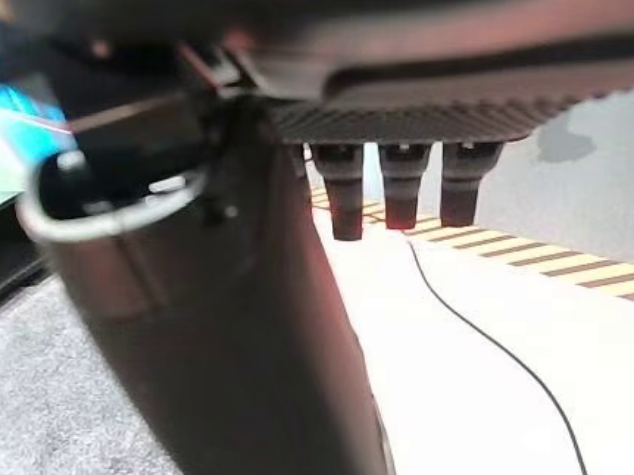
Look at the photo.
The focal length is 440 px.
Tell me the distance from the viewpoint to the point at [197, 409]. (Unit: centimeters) approximately 6.3 cm
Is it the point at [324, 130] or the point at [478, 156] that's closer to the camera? the point at [324, 130]
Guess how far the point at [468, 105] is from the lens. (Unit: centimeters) approximately 6.0 cm
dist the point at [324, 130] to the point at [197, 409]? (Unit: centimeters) approximately 4.7 cm
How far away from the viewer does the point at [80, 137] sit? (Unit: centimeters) approximately 5.7 cm
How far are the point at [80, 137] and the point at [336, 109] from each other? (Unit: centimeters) approximately 3.2 cm
